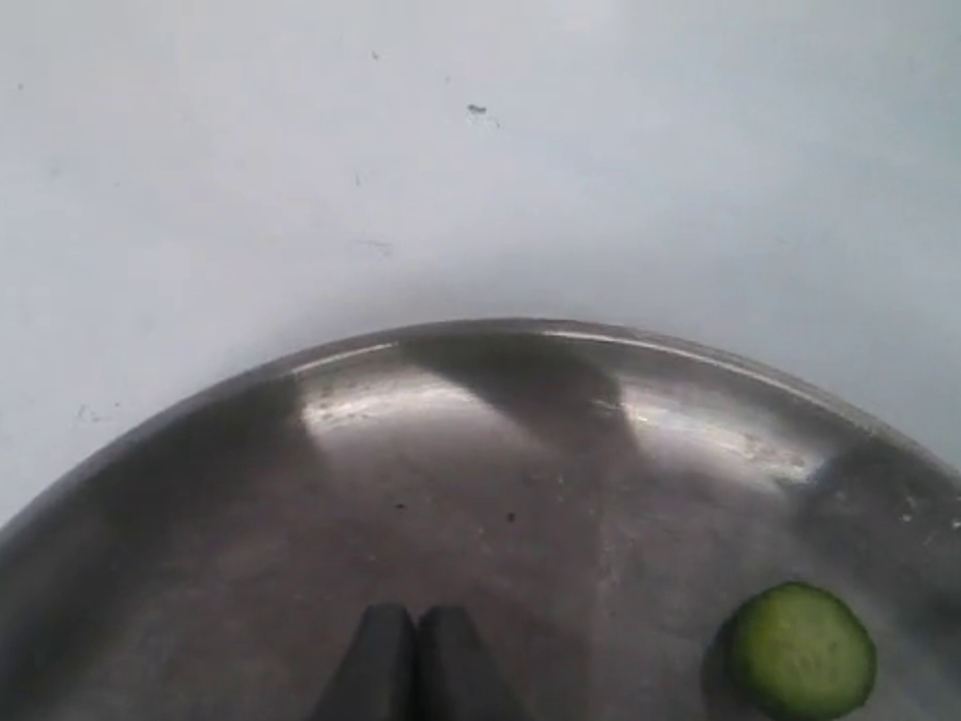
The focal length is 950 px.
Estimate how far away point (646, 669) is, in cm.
18.7
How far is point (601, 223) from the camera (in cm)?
22.9
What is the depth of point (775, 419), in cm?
21.1
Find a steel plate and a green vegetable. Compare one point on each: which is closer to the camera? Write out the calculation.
Steel plate: pixel (589, 485), depth ≈ 20.0 cm
Green vegetable: pixel (801, 654), depth ≈ 18.0 cm
Depths: 18.0 < 20.0
Answer: green vegetable
